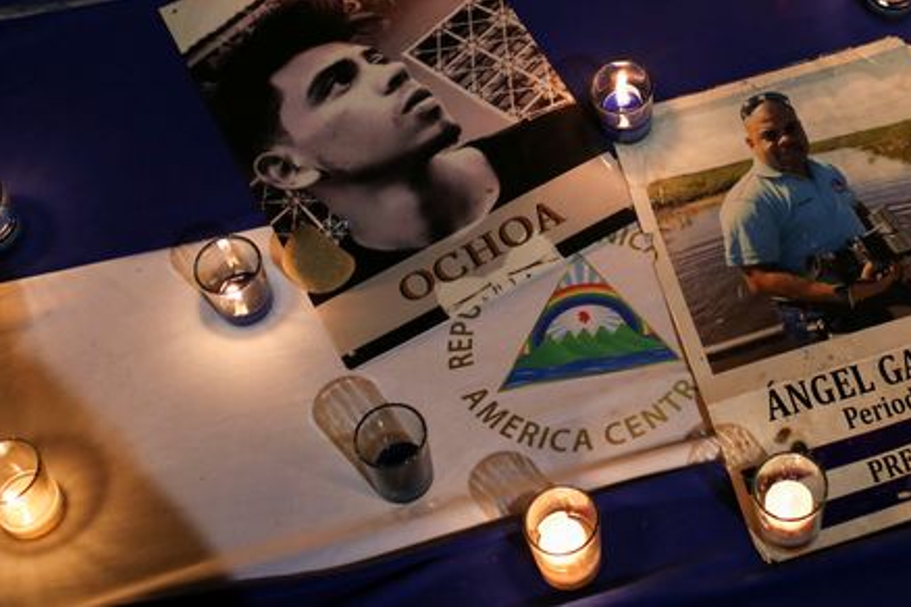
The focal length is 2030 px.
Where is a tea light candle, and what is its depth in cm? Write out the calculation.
Location: (564, 537)
Opposite edges: (556, 487), (573, 589)
Span in the image = sqrt((573 - 556)^2 + (589 - 487)^2) = 103 px
True span: about 6.6 cm
Depth = focal length * true span / span in the image = 2030 * 6.6 / 103 = 130.1 cm
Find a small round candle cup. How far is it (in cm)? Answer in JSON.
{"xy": [15, 489], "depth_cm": 128.4}
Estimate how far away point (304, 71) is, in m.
1.49
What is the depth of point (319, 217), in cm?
142.3
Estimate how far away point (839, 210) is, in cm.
142.6
